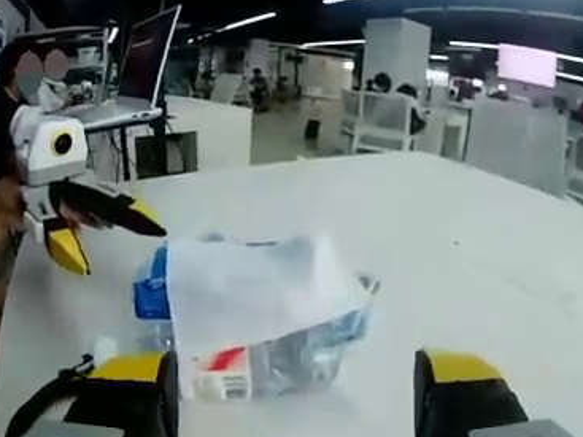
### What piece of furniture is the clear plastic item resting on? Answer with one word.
Table

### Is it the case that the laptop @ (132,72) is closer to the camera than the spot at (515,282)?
no

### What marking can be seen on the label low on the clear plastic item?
It has a red patch and a barcode on a white background.

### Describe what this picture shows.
A robot's black and yellow gripper jaws face a clear plastic item partly covered by a white sheet on a white table, with another robot arm to the left and a large office-like room behind.

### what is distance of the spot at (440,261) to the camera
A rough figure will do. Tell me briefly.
About 0.43 m from the camera.

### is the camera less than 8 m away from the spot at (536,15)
yes

